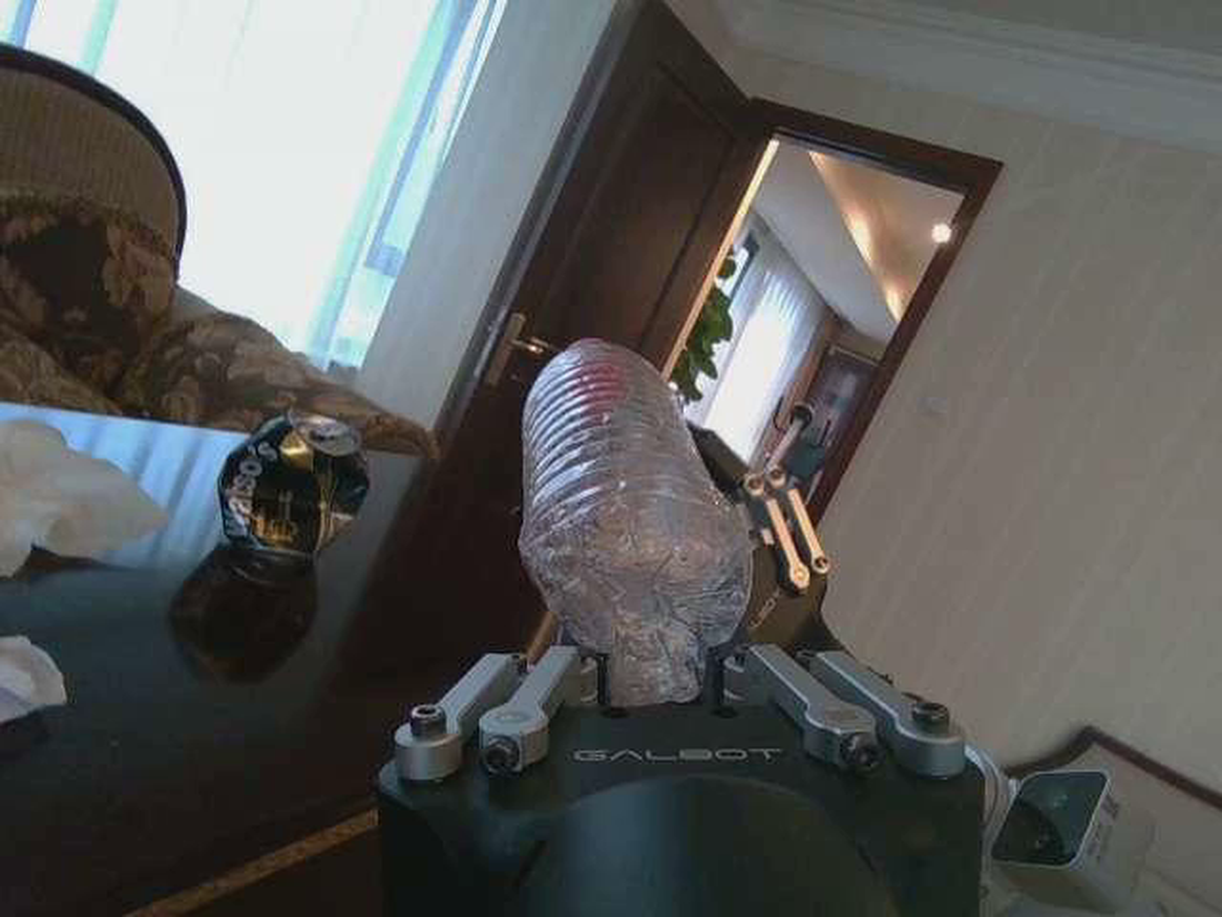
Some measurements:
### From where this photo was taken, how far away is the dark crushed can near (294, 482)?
51.9 centimeters

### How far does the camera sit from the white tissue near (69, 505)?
42.6 centimeters

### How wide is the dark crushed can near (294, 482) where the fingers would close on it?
9.6 centimeters

